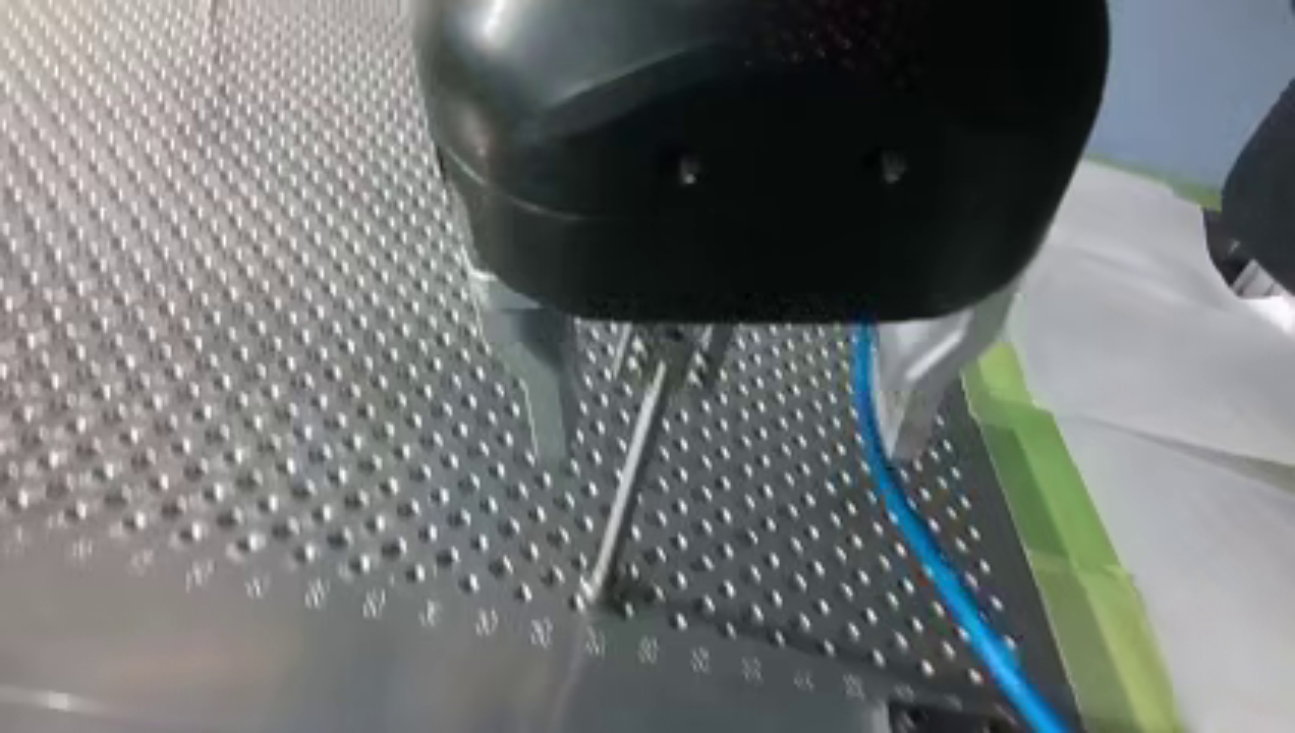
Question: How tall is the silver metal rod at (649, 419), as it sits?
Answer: 10.7 centimeters

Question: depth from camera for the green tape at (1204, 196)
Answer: 90.6 centimeters

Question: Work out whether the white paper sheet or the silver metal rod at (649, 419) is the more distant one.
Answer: the white paper sheet

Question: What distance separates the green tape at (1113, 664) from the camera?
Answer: 39.0 centimeters

